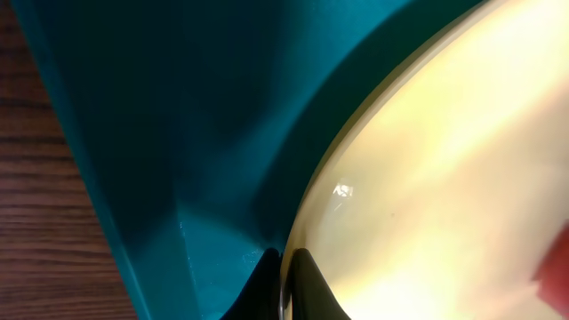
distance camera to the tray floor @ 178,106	7.4 cm
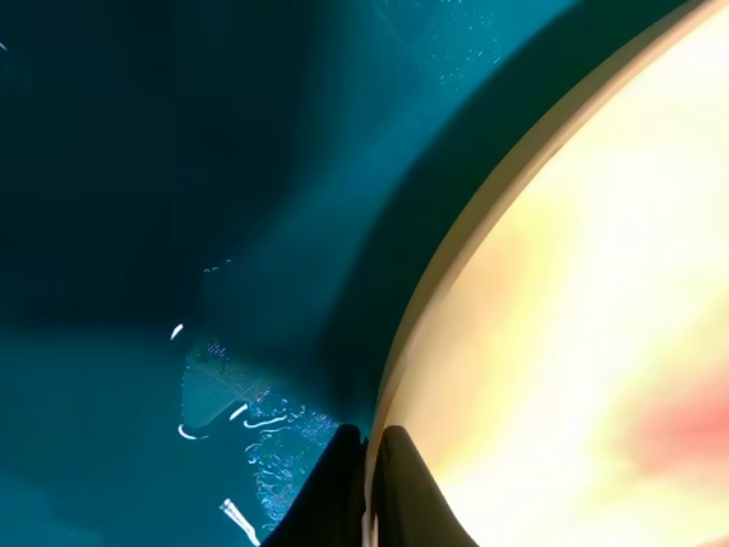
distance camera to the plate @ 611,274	9.7 cm
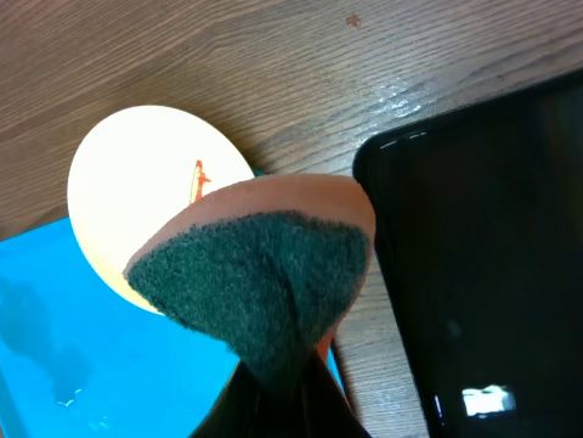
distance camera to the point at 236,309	7.3 cm
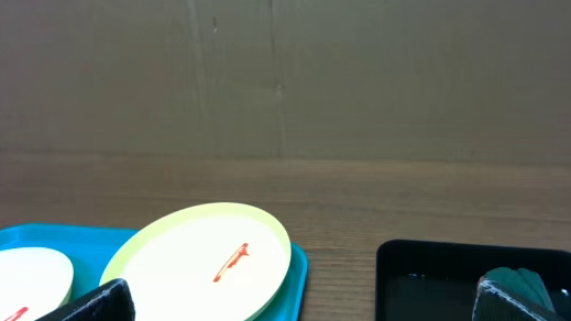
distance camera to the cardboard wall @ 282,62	59.8 cm
